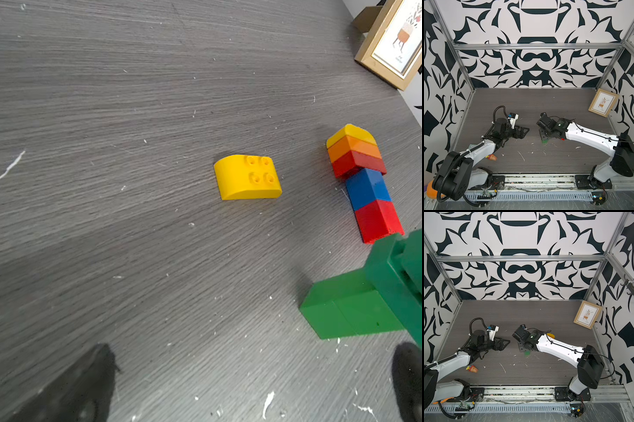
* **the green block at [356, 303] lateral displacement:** 7 cm to the right
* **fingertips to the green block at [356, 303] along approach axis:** 8 cm
